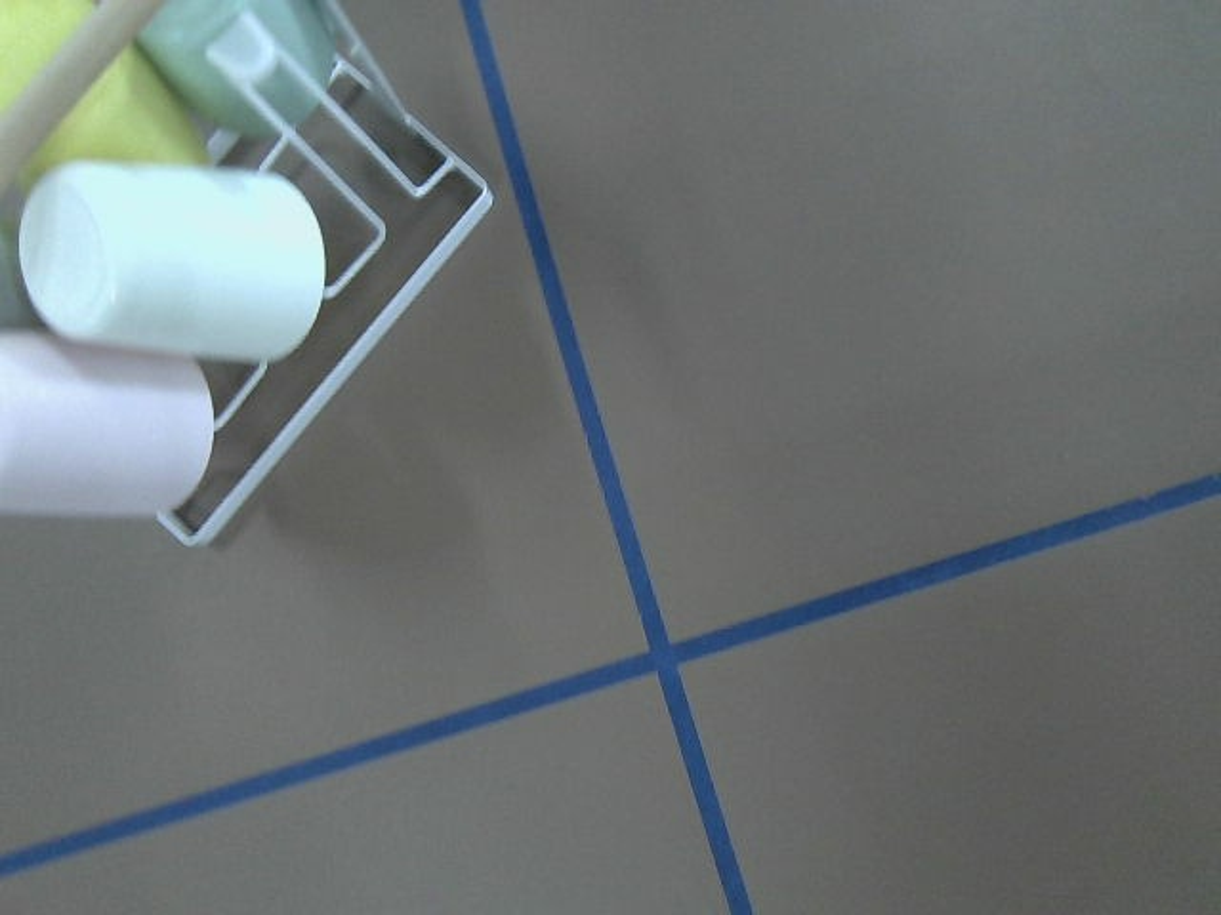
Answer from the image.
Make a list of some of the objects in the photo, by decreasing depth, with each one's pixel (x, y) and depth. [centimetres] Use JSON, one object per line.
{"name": "white dish rack", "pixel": [393, 203], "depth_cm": 45.8}
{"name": "white cup", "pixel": [208, 264], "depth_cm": 27.4}

